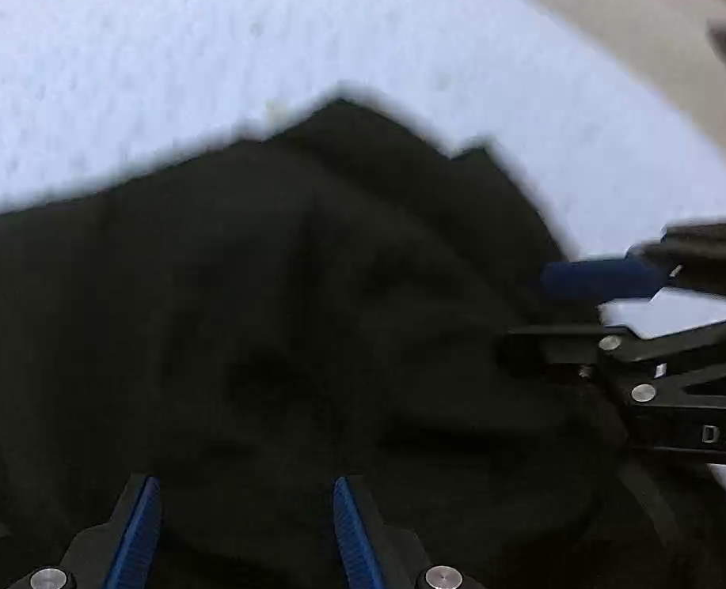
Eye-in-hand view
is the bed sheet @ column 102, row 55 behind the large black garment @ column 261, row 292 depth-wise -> yes
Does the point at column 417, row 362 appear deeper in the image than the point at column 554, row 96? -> no
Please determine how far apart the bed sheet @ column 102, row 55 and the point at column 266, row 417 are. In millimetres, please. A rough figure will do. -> about 516 millimetres
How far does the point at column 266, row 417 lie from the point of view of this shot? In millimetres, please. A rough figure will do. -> about 165 millimetres
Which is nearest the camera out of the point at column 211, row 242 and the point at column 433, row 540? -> the point at column 433, row 540
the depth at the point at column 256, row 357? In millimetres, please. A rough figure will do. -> about 174 millimetres
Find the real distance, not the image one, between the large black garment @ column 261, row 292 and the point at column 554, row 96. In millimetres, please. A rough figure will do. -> about 665 millimetres
